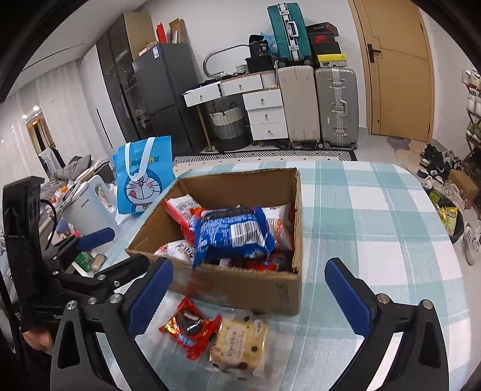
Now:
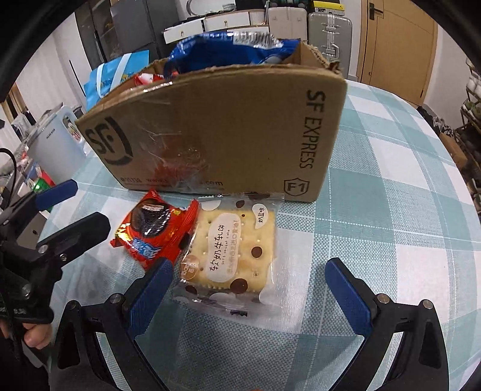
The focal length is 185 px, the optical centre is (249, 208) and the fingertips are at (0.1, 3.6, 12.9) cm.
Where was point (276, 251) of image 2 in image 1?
[266, 347]
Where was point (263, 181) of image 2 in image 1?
[260, 307]
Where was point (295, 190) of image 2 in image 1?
[282, 311]
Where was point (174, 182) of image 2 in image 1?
[204, 297]
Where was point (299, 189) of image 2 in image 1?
[284, 311]
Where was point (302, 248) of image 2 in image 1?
[285, 345]
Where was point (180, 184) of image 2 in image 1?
[208, 298]
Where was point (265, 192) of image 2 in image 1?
[262, 311]
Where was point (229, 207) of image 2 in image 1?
[239, 320]
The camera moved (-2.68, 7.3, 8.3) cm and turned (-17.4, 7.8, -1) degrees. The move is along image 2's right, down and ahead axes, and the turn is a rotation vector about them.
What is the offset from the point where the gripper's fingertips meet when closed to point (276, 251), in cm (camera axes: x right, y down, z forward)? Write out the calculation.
In image 1: (266, 347)
Lens distortion: too large to triangulate
Depth ≈ 13.6 cm
Right of the camera = (x - centre x) × depth / focal length = (276 - 249) × 13.6 / 185 = 2.0 cm
Down from the camera = (y - centre y) × depth / focal length = (251 - 208) × 13.6 / 185 = 3.2 cm
Offset = (right, down, depth) - fingertips = (2.0, 3.2, 13.6) - (0.1, 3.6, 12.9) = (1.9, -0.4, 0.7) cm
If I closed now, would that point be between the fingertips? maybe
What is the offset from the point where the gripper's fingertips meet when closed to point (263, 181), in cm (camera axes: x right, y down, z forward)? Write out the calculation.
In image 1: (260, 307)
Lens distortion: too large to triangulate
Depth ≈ 13.7 cm
Right of the camera = (x - centre x) × depth / focal length = (263 - 249) × 13.7 / 185 = 1.0 cm
Down from the camera = (y - centre y) × depth / focal length = (181 - 208) × 13.7 / 185 = -2.0 cm
Offset = (right, down, depth) - fingertips = (1.0, -2.0, 13.7) - (0.1, 3.6, 12.9) = (0.9, -5.6, 0.8) cm
If I closed now, would that point be between the fingertips? no
